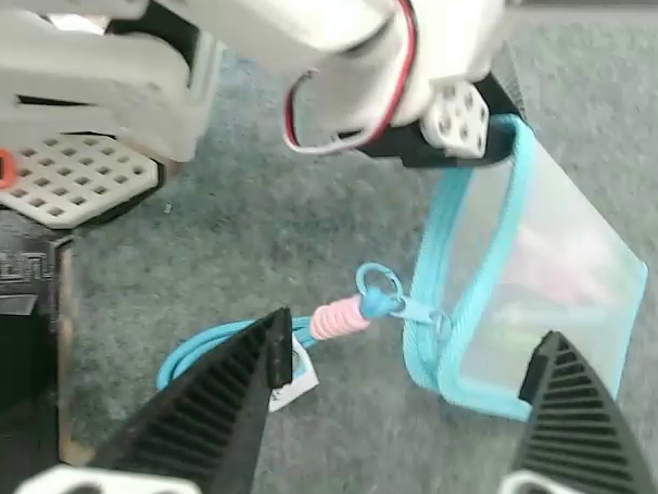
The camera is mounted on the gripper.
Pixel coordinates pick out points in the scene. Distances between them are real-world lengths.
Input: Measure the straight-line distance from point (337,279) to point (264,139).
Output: 9.1 cm
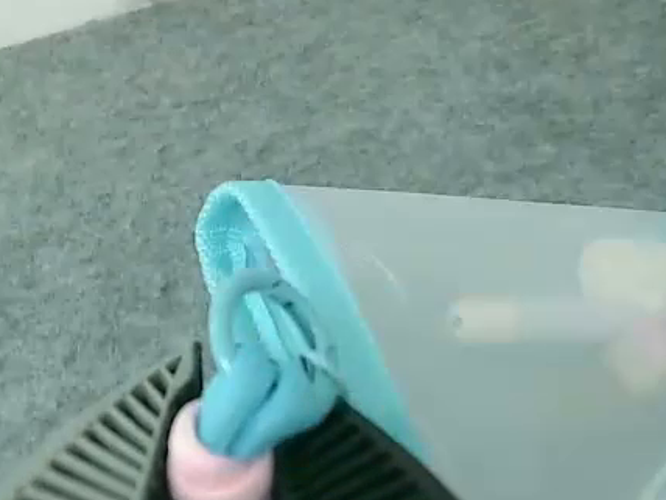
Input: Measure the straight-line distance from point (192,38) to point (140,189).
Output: 12.5 cm
